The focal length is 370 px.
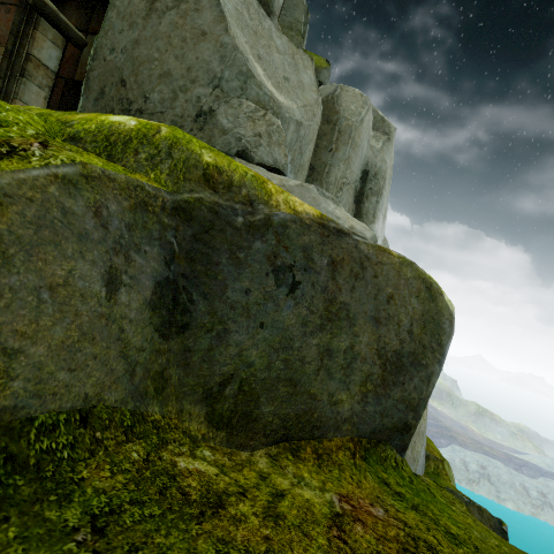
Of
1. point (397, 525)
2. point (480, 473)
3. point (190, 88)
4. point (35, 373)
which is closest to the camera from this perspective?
point (35, 373)

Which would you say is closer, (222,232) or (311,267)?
(222,232)

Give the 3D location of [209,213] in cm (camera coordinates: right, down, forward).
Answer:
(-27, -25, 158)

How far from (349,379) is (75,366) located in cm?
121

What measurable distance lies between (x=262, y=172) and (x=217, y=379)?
595cm

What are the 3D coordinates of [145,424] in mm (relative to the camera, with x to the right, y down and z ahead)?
(-427, 489, 1203)

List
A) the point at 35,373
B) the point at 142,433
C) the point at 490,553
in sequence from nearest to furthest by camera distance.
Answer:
the point at 35,373 < the point at 142,433 < the point at 490,553

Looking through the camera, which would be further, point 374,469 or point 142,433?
point 374,469

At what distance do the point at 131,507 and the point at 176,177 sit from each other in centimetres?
115

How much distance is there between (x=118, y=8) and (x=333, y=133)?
6.20m

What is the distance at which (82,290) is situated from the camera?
3.52ft

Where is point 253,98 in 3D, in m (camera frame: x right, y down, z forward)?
(-0.42, -3.57, 7.91)

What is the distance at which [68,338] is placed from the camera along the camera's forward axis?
102 cm

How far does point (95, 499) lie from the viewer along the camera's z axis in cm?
87

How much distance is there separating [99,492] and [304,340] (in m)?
1.02

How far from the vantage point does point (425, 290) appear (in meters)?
2.17

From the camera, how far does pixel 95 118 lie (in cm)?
161

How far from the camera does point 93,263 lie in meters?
1.12

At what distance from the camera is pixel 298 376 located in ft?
5.46

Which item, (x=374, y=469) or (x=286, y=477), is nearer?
(x=286, y=477)

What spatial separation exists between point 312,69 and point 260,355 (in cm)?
1086

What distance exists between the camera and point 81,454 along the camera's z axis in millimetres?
968

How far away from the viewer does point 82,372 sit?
3.46ft
